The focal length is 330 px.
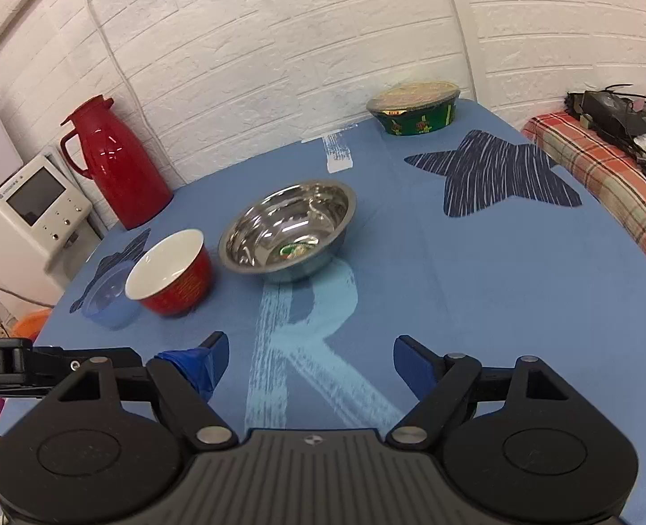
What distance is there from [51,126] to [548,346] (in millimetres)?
1019

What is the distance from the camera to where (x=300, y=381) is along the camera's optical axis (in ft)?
0.78

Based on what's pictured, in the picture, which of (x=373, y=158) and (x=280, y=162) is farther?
(x=280, y=162)

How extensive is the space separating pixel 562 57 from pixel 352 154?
21.91 inches

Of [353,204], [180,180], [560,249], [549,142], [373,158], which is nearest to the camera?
[560,249]

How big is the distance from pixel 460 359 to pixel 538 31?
0.75 meters

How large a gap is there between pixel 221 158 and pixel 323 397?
0.60 metres

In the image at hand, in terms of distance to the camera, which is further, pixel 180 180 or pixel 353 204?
pixel 180 180

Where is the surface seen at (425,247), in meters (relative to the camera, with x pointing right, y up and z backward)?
(0.094, 0.013, -0.299)

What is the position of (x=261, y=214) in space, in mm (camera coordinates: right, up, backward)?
(-69, 55, -373)

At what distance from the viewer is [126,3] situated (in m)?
0.43

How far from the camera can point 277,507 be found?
3.9cm

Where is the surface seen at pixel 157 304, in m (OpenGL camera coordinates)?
(-0.169, -0.043, -0.311)

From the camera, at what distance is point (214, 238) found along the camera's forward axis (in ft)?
1.50

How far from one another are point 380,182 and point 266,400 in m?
0.29

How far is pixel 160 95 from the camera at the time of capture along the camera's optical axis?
57.8cm

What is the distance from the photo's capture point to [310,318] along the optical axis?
0.928ft

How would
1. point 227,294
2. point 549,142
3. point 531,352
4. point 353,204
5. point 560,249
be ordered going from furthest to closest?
point 549,142 → point 227,294 → point 353,204 → point 560,249 → point 531,352

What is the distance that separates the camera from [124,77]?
21.18 inches

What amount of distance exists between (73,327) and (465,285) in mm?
551

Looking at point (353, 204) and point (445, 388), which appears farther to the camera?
point (353, 204)

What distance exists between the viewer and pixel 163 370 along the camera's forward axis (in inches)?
3.21

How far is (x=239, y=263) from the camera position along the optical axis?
0.32 meters
